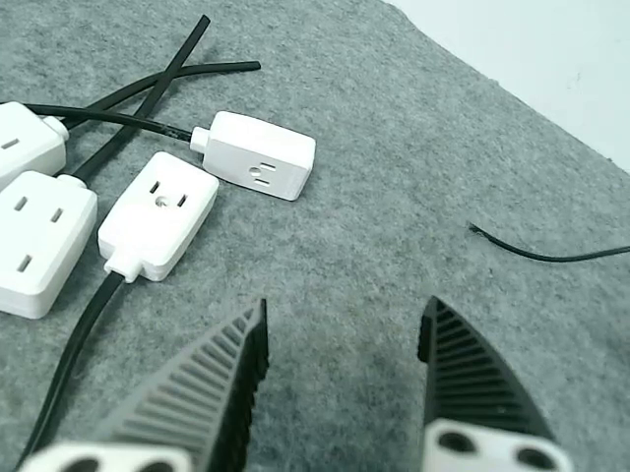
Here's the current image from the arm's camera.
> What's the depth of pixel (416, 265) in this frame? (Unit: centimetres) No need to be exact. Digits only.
20
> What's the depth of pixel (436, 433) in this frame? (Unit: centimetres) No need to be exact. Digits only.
8
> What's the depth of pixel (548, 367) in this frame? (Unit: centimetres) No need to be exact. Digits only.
20
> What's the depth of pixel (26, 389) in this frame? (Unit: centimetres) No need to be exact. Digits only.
13
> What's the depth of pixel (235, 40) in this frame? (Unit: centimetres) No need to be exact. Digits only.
23
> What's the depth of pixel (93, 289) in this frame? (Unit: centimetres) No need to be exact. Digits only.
15
